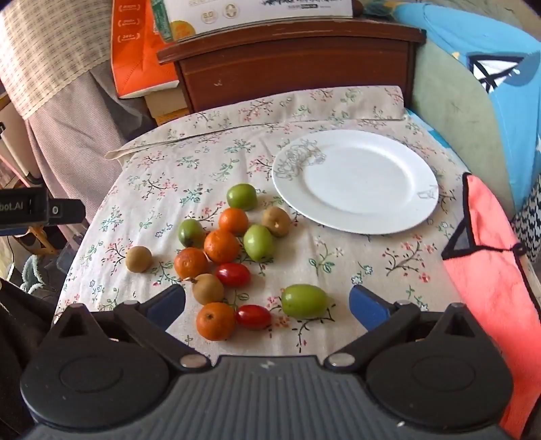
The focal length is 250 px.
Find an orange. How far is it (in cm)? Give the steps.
Pixel: (222, 246)
Endpoints: (208, 234), (234, 259)
Size in pixels = √((234 - 208)² + (259 - 234)²) = 36 px
Actual size ≈ 3.3 cm
Distance from the camera = focal length · actual size / size in pixels = 250 · 3.3 / 36 = 22.9 cm
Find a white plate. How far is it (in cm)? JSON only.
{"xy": [352, 180], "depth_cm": 28.2}
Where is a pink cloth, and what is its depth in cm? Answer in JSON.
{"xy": [477, 281], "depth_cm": 16.0}
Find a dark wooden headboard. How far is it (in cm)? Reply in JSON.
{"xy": [237, 64], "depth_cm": 37.2}
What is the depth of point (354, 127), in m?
0.381
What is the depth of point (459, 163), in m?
0.289
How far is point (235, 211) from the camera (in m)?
0.244
